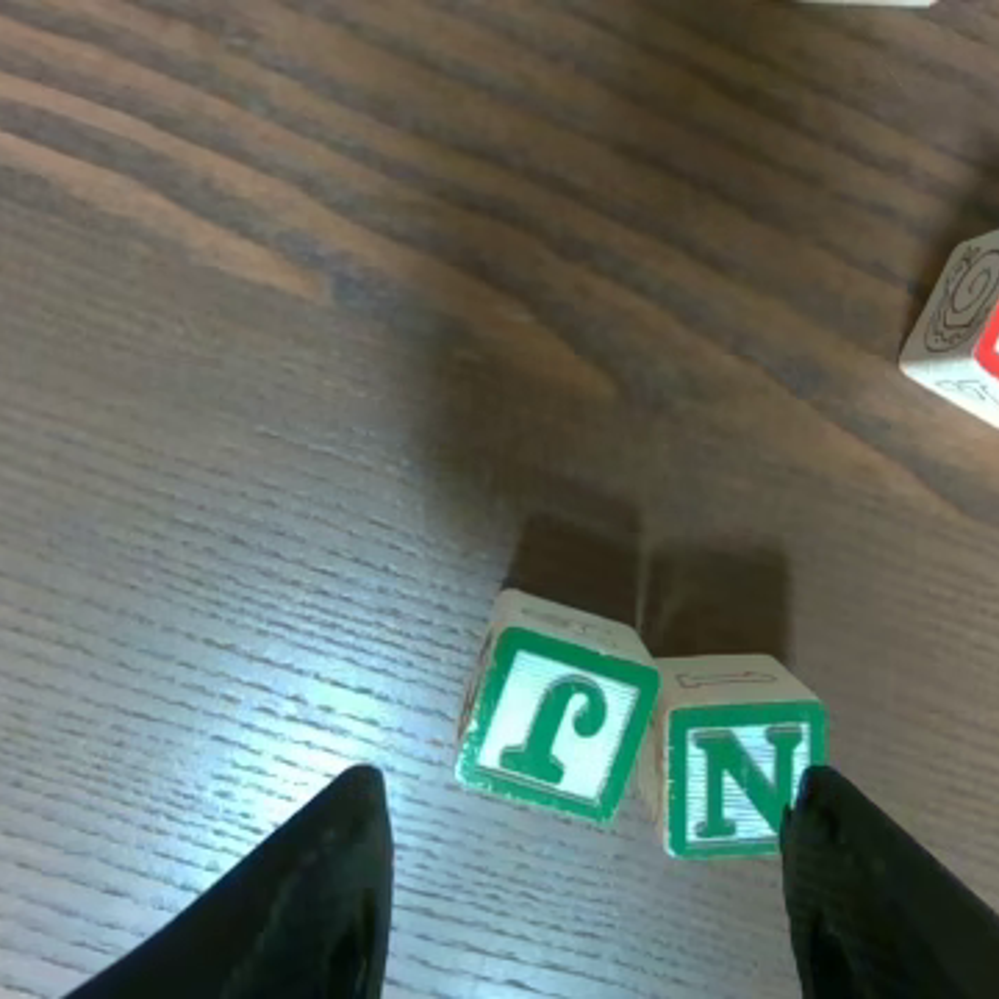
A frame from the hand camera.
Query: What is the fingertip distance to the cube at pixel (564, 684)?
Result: 62 mm
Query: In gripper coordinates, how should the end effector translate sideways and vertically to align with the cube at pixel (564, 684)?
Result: left 2 mm / down 25 mm
